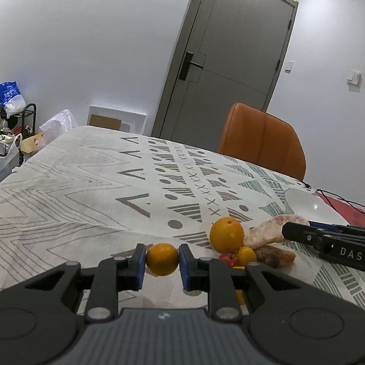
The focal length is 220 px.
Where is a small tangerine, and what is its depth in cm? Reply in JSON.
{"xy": [162, 253], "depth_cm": 13.3}
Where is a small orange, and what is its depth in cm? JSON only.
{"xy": [246, 254], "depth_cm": 22.2}
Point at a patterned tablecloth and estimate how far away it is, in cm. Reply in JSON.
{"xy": [83, 188], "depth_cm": 27.0}
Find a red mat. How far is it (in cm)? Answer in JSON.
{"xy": [343, 206], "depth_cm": 59.5}
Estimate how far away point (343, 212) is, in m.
0.543
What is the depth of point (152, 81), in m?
1.497
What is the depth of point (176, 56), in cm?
139.6
